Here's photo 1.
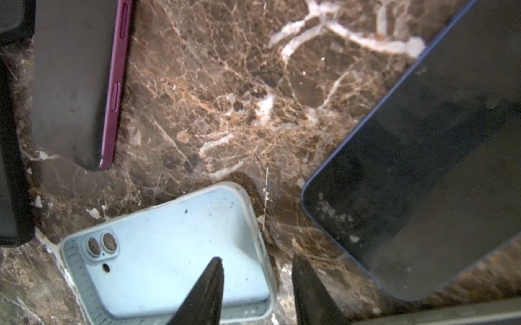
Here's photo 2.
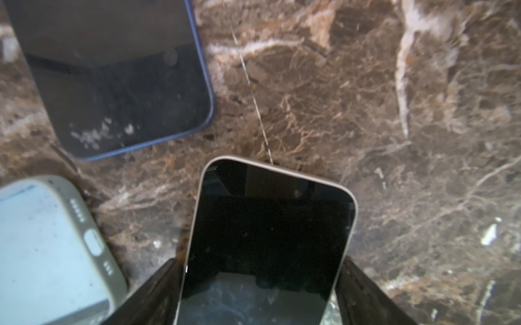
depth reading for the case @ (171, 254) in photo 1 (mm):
124
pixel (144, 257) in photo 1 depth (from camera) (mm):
130
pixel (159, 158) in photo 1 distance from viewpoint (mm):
119
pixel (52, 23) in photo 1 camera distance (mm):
118
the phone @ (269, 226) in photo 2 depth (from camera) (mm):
86
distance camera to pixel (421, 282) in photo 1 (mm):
85
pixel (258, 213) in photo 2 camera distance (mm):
85
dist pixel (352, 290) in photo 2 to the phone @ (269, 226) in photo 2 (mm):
41
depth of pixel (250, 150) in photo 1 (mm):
104
